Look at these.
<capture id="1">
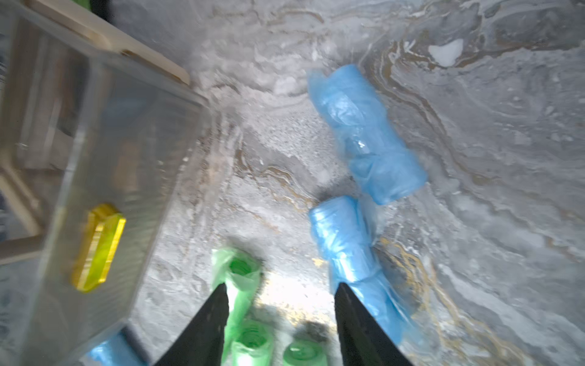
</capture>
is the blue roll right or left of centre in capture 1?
right
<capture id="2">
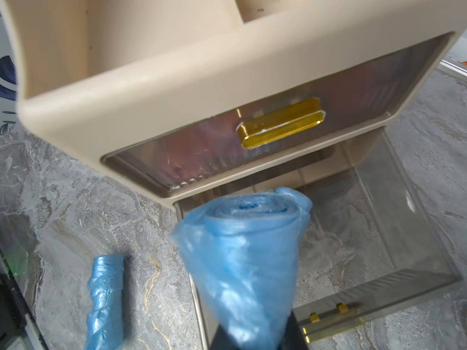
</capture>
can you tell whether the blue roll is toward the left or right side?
left
